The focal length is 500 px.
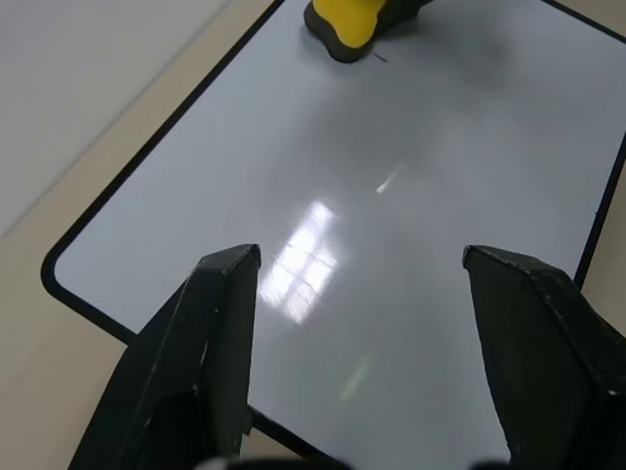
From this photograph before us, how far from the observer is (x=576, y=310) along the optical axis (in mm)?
71

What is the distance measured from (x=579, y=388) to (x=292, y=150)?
168 mm

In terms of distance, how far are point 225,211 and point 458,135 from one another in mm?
117

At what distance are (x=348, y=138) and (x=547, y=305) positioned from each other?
162 mm

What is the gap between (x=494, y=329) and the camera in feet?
0.297

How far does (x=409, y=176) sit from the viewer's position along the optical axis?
0.222 meters

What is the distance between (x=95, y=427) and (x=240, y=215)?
0.468ft

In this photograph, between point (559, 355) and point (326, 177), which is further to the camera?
point (326, 177)

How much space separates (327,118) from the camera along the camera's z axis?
226mm

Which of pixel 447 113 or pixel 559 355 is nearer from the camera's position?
pixel 559 355

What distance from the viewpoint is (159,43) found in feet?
0.840

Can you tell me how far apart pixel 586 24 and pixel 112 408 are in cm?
31.7

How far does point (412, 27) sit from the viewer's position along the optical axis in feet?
0.831

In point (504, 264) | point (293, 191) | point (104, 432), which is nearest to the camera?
point (104, 432)

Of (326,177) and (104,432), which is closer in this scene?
(104,432)

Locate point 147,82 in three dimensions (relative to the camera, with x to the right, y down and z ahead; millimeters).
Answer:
(-83, -76, 247)

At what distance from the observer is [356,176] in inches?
8.56

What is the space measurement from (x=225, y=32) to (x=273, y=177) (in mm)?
97

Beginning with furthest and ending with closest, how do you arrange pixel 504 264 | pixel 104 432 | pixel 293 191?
pixel 293 191 > pixel 504 264 > pixel 104 432

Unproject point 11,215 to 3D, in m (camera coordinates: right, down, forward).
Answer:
(-0.138, -0.009, 0.229)

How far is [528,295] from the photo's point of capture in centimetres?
7.7

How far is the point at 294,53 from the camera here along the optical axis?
0.785 feet

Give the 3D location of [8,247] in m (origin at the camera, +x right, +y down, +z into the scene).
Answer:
(-0.136, 0.005, 0.223)
